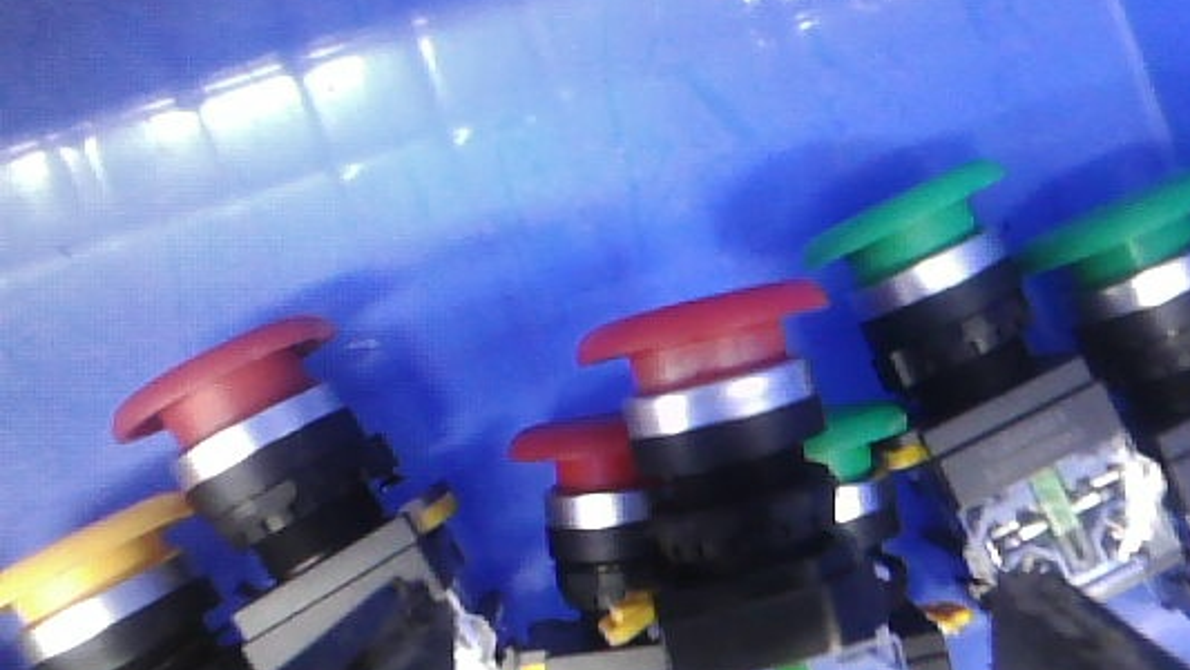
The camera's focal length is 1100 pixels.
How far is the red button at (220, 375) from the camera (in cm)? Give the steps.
Physical size ≈ 1.1 cm
Edge pixels: (209, 352), (242, 418)
Size in pixels = √((242 - 209)² + (418 - 352)²) = 74 px
Depth = focal length · physical size / size in pixels = 1100 · 1.1 / 74 = 16.4 cm
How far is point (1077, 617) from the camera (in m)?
0.101
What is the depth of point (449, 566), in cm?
17.8
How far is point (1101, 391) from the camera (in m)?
0.183
